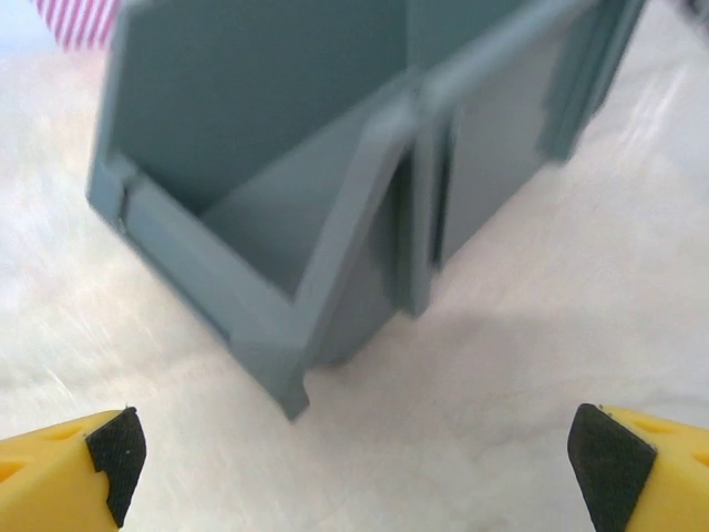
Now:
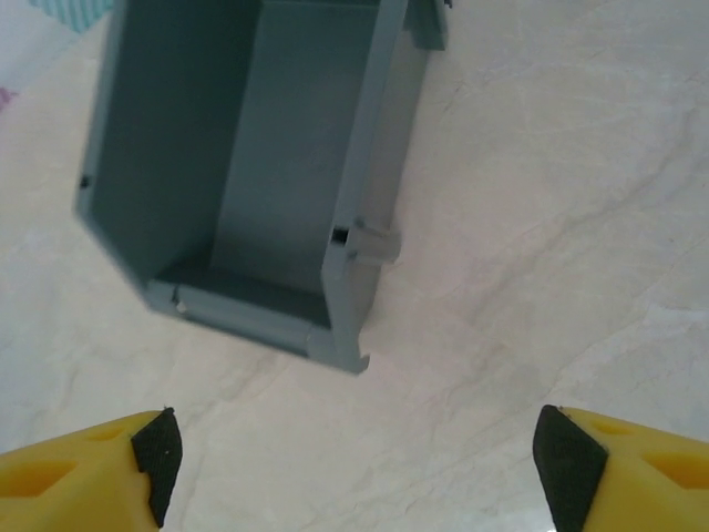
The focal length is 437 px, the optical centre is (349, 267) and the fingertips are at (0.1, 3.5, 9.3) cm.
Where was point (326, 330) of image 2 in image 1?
[286, 300]
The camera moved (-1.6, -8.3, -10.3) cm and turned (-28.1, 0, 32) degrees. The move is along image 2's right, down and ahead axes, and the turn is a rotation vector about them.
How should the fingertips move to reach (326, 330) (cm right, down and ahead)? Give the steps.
Same point in image 1: (286, 300)
Lens distortion: small
Without the rotation = (286, 300) rotated by (28.1, 0, -32) degrees = (249, 119)
Shift in y = 119 - 330 = -211 px
Pixels from centre = 119 - 267 = -148 px
Depth = (focal length × move down - pixels from centre × move ahead) / shift = (437 × (-8.3) - (-148) × (-10.3)) / (-211) = (-3627.1 - 1524.4) / (-211) = -5151.5 / (-211) = 24.4 cm
Right of the camera = (x - centre x) × depth / focal length = (326 - 349) × 24.4 / 437 = -1.3 cm
Down from the camera = (y - centre y) × depth / focal length = (330 - 267) × 24.4 / 437 = 3.5 cm
Offset = (right, down, depth) - fingertips = (-1.3, 3.5, 24.4) - (0.1, 3.5, 9.3) = (-1.4, 0.0, 15.1) cm
If I closed now, would that point be between the fingertips? no
